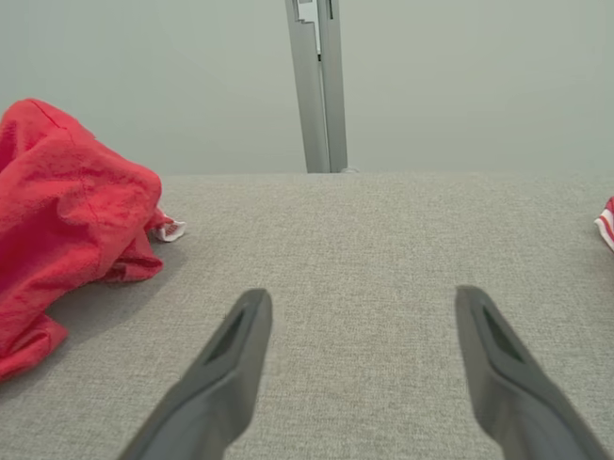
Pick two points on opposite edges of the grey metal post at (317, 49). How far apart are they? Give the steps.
Actual size ≈ 7.1 cm
Endpoints: (292, 51), (340, 48)
Size in the image = sqrt((340 - 292)^2 + (51 - 48)^2) = 48 px
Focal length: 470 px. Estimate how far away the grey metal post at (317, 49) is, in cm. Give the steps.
Depth = focal length * actual size / size in the image = 470 * 7.1 / 48 = 69.5 cm
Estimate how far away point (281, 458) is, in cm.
20.1
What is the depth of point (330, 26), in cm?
67.3
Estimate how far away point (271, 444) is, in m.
0.206
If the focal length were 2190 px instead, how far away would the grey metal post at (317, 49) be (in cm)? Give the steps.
Depth = focal length * actual size / size in the image = 2190 * 7.1 / 48 = 323.9 cm
